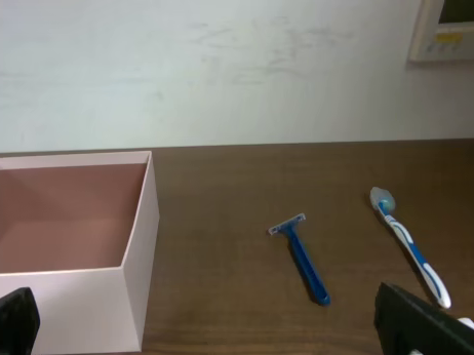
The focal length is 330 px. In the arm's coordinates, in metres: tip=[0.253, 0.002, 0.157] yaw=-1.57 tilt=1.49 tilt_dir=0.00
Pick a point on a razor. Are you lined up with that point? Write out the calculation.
Razor: pixel (305, 269)
Spot straight below the gripper: below the picture
Gap right in the picture ≈ 0.098 m
Gap up in the picture ≈ 0.178 m
Picture right, in the arm's axes = (cos(yaw), sin(yaw)) = (cos(-1.57), sin(-1.57)) = (0.001, -1.000)
Picture up, in the arm's axes = (-sin(yaw), cos(yaw)) = (1.000, 0.001)
Move = gap right * picture right + gap up * picture up = 0.098 * (0.001, -1.000) + 0.178 * (1.000, 0.001) = (0.178, -0.098) m
Target = tip + move = (0.253, 0.002) + (0.178, -0.098) = (0.431, -0.096) m
Length of the move = sqrt(0.178^2 + (-0.098)^2) = 0.203 m
Lined up (within 0.02 m)? 0.203 >= 0.02, so no
